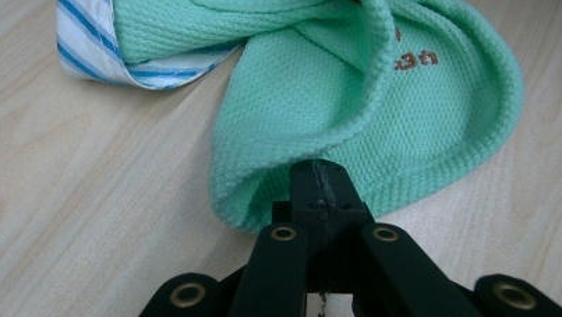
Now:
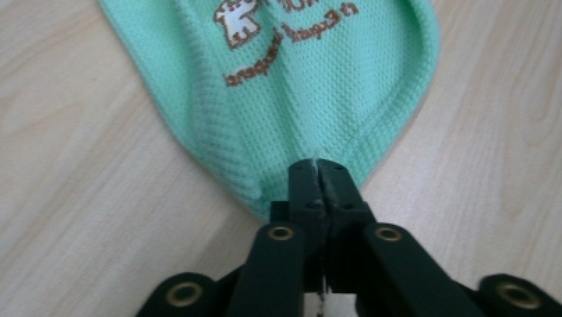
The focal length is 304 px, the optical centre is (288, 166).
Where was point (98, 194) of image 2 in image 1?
[105, 202]
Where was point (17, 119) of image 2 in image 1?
[28, 130]
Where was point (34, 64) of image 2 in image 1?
[44, 77]
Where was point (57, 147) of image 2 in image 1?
[66, 156]
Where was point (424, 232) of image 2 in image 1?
[432, 237]
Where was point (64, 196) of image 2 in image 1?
[73, 204]
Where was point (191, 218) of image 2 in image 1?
[196, 225]
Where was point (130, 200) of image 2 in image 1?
[136, 208]
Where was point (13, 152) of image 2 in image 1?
[24, 163]
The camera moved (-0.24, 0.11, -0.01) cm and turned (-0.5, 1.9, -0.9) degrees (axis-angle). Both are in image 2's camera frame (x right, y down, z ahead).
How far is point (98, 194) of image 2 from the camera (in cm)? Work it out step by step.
In image 1: (105, 202)
Lens distortion: small
Corrected for the turn = (105, 202) rotated by (0.5, -1.9, 0.9) degrees = (91, 197)
Shift in x = 91 - 98 = -7 px, too small to triangulate
Estimated depth ≈ 10.6 cm
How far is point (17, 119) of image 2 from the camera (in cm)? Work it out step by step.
In image 1: (28, 130)
Lens distortion: small
Corrected for the turn = (28, 130) rotated by (0.5, -1.9, 0.9) degrees = (10, 122)
Shift in x = 10 - 17 = -7 px, too small to triangulate
Estimated depth ≈ 11.1 cm
